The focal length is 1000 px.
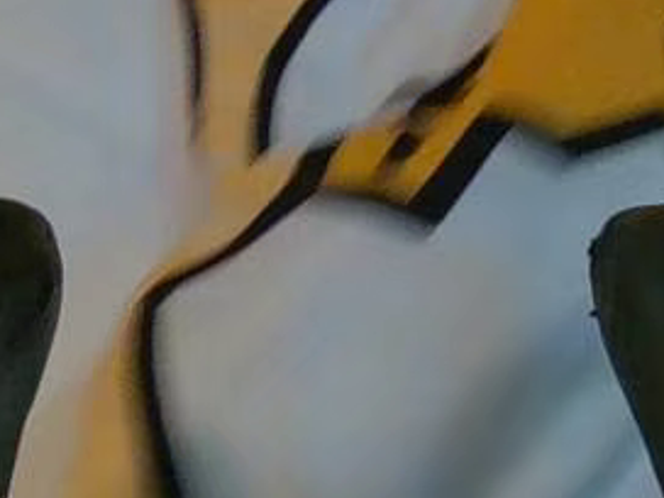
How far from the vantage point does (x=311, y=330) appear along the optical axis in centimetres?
16.6

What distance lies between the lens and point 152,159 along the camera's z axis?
25.5 cm

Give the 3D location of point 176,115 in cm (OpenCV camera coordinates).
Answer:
(-4.2, -3.6, 26.4)

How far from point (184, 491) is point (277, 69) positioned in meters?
0.126

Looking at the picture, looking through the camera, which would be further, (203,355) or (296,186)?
(296,186)

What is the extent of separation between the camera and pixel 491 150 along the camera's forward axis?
0.604 feet

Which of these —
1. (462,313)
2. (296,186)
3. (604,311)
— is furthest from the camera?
(296,186)

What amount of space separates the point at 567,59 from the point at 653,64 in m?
0.018

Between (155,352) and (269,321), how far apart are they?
0.81 inches

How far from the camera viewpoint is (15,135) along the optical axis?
10.29 inches

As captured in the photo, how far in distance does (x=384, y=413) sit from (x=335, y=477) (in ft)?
0.039

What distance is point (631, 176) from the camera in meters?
0.181

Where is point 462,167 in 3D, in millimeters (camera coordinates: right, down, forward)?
(24, -15, 182)

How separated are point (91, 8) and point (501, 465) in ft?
0.677

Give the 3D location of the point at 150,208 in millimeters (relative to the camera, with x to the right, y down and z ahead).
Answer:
(-45, -10, 244)

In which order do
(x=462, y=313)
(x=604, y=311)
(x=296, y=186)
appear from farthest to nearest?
1. (x=296, y=186)
2. (x=462, y=313)
3. (x=604, y=311)

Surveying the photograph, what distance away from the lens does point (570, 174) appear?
7.07 inches

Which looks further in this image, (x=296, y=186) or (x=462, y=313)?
(x=296, y=186)

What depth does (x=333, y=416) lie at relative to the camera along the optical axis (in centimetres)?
15.6

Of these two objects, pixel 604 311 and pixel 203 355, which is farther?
pixel 203 355

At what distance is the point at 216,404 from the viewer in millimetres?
161

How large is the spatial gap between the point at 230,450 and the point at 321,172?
6.6cm

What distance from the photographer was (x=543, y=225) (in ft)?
0.555
